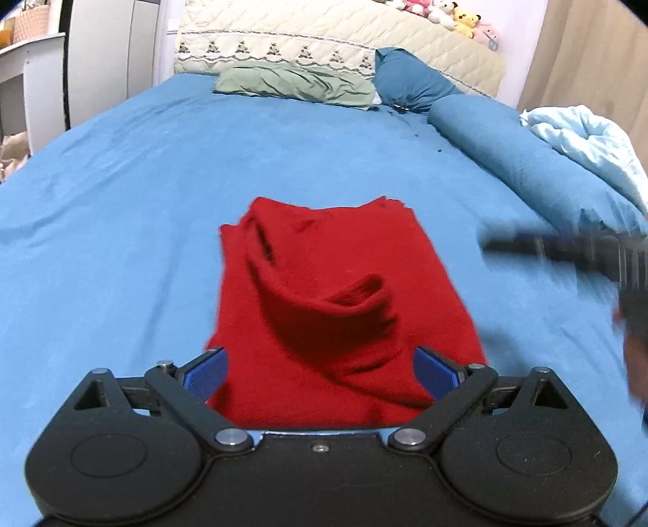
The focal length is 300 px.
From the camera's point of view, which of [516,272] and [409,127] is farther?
[409,127]

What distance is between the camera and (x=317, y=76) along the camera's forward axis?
3.479 ft

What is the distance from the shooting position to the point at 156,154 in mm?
466

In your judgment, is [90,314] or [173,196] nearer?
[90,314]

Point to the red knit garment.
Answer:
(324, 300)

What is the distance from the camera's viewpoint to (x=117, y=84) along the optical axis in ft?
3.124

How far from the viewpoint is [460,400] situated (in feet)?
0.244

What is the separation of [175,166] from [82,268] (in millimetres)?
269

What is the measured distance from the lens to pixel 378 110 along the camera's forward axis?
117.4 centimetres

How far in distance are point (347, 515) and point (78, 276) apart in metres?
0.324

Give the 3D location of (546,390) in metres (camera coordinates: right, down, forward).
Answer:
(0.076, 0.037, 0.076)

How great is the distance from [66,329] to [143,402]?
0.198 metres

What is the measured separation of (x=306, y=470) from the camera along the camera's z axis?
5.2 cm

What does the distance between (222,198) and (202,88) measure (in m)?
0.962

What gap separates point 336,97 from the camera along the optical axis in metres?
1.071

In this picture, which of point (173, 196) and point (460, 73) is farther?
point (460, 73)

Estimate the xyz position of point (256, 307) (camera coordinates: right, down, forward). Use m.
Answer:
(-0.055, 0.020, 0.243)

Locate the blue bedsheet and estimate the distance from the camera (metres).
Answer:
(122, 203), 0.338 metres

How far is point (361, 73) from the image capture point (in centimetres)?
136.5
